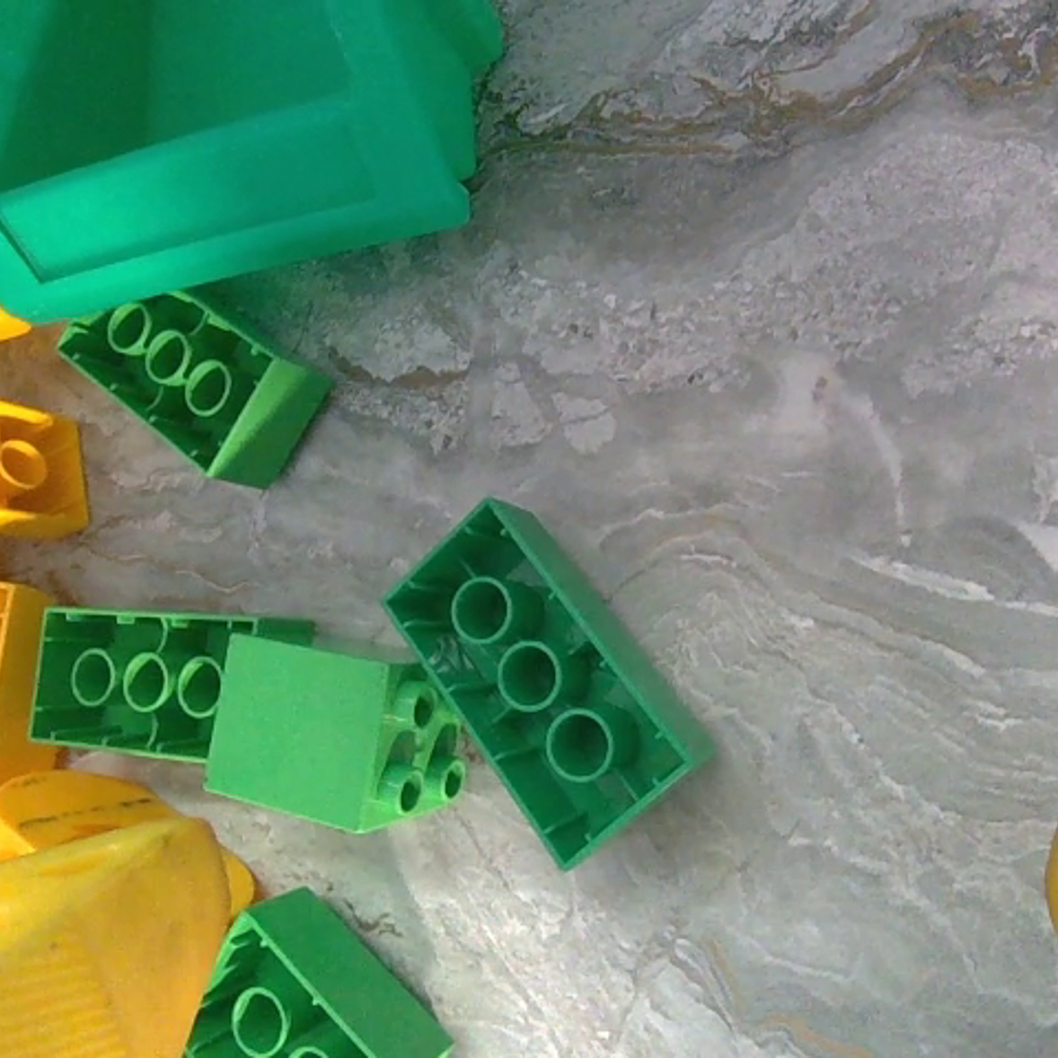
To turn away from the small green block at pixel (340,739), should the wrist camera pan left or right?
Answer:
Right.
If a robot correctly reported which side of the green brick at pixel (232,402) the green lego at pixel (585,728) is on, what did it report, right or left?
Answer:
Right.
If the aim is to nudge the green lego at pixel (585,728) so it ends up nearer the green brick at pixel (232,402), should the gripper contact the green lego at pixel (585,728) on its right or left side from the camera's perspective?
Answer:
Right.
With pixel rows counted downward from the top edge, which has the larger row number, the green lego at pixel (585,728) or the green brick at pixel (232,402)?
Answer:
The green lego.
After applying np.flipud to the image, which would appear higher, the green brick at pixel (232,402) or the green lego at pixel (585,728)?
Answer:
The green lego.
